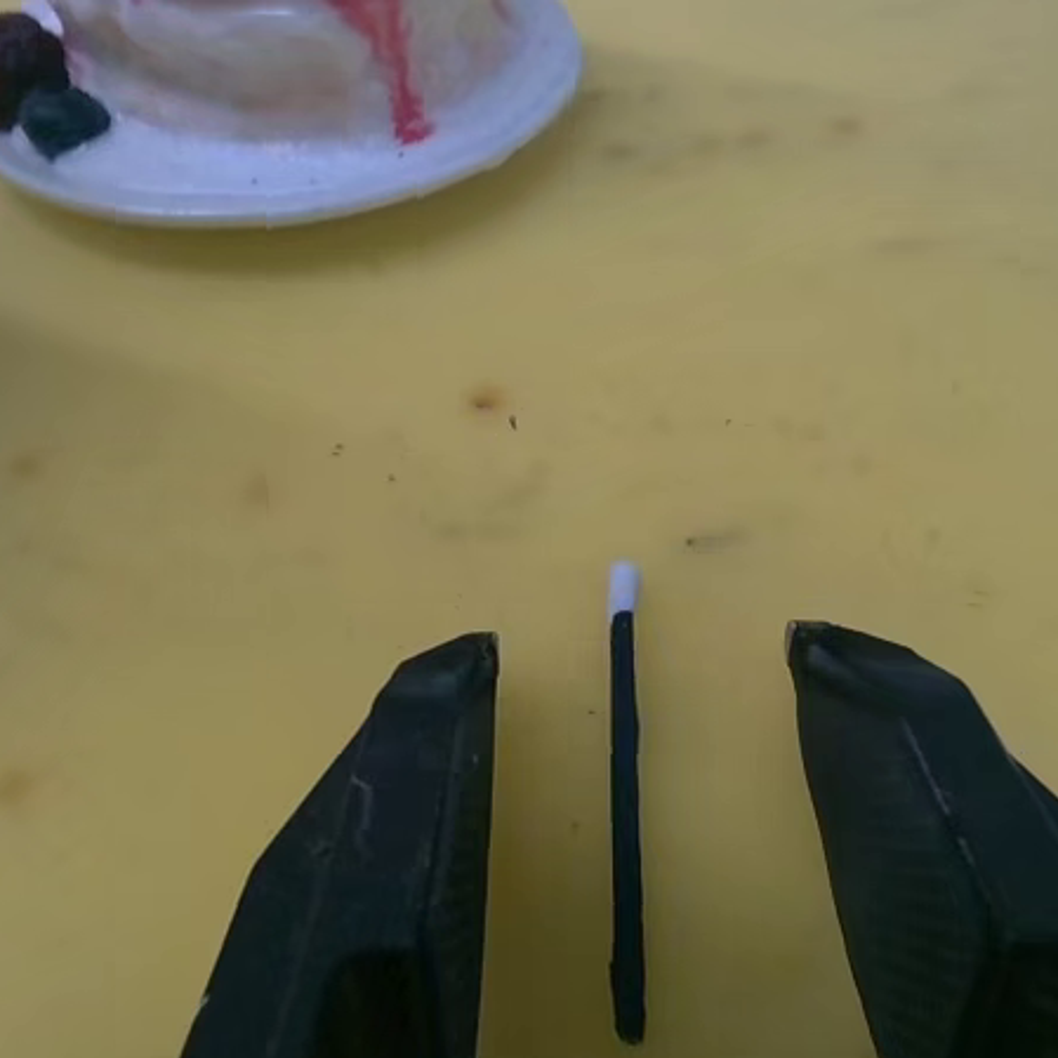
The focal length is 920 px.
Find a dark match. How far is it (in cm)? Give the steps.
Position in the image: (620, 802)
Edge pixels: (625, 561), (629, 1042)
Span in pixels = sqrt((629 - 625)**2 + (1042 - 561)**2) = 481 px
Physical span ~ 5.6 cm
Distance = focal length * physical span / span in pixels = 920 * 5.6 / 481 = 10.7 cm
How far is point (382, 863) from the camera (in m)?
0.064
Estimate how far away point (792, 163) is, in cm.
18.3
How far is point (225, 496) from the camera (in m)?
0.126
